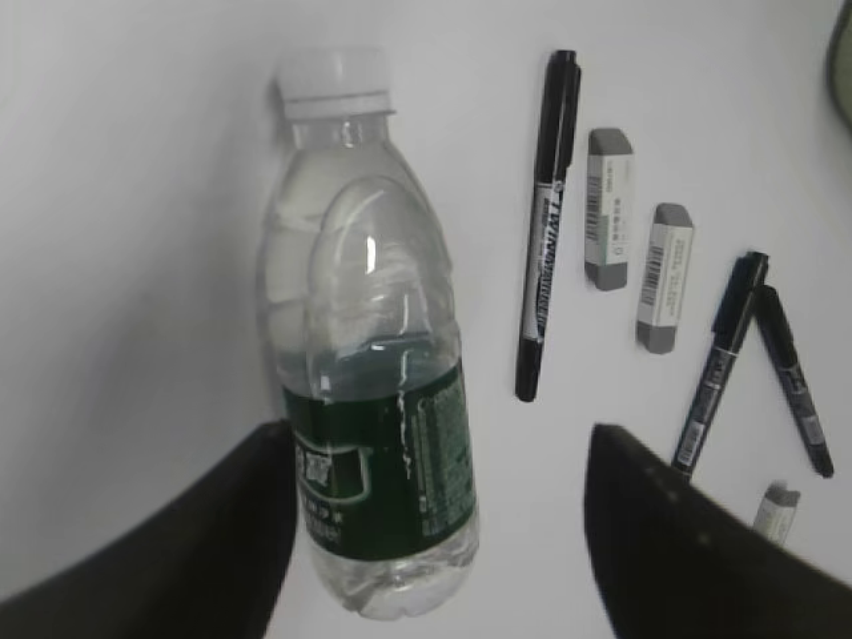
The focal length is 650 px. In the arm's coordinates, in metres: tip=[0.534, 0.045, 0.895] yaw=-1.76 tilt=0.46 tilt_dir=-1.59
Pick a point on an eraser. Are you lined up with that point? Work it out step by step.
Eraser: at (607, 179)
Where the gripper would land: (310, 330)
Offset right in the image: about 0.131 m
Offset up in the image: about 0.035 m
Image right, in the arm's axes = (cos(yaw), sin(yaw)) = (cos(-1.76), sin(-1.76)) = (-0.188, -0.982)
Image up, in the arm's axes = (-sin(yaw), cos(yaw)) = (0.982, -0.188)
Move = offset right * image right + offset up * image up = 0.131 * (-0.188, -0.982) + 0.035 * (0.982, -0.188) = (0.010, -0.135) m
New position = tip + move = (0.534, 0.045) + (0.010, -0.135) = (0.544, -0.090) m
Distance to move = sqrt(0.010^2 + (-0.135)^2) = 0.135 m
Lined up (within 0.02 m)? 0.135 >= 0.02, so no
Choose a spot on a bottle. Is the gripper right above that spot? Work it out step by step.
Bottle: at (360, 306)
Where the gripper would land: (310, 330)
Offset right in the image: about 0.013 m
Offset up in the image: about 0.009 m
Image right, in the arm's axes = (cos(yaw), sin(yaw)) = (cos(-1.76), sin(-1.76)) = (-0.188, -0.982)
Image up, in the arm's axes = (-sin(yaw), cos(yaw)) = (0.982, -0.188)
Move = offset right * image right + offset up * image up = 0.013 * (-0.188, -0.982) + 0.009 * (0.982, -0.188) = (0.006, -0.014) m
New position = tip + move = (0.534, 0.045) + (0.006, -0.014) = (0.540, 0.031) m
Distance to move = sqrt(0.006^2 + (-0.014)^2) = 0.015 m
Lined up (within 0.02 m)? 0.015 < 0.02, so yes
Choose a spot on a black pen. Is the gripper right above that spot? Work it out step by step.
Black pen: at (557, 125)
Where the gripper would land: (310, 330)
Offset right in the image: about 0.107 m
Offset up in the image: about 0.056 m
Image right, in the arm's axes = (cos(yaw), sin(yaw)) = (cos(-1.76), sin(-1.76)) = (-0.188, -0.982)
Image up, in the arm's axes = (-sin(yaw), cos(yaw)) = (0.982, -0.188)
Move = offset right * image right + offset up * image up = 0.107 * (-0.188, -0.982) + 0.056 * (0.982, -0.188) = (0.035, -0.116) m
New position = tip + move = (0.534, 0.045) + (0.035, -0.116) = (0.569, -0.071) m
Distance to move = sqrt(0.035^2 + (-0.116)^2) = 0.121 m
Lined up (within 0.02 m)? 0.121 >= 0.02, so no
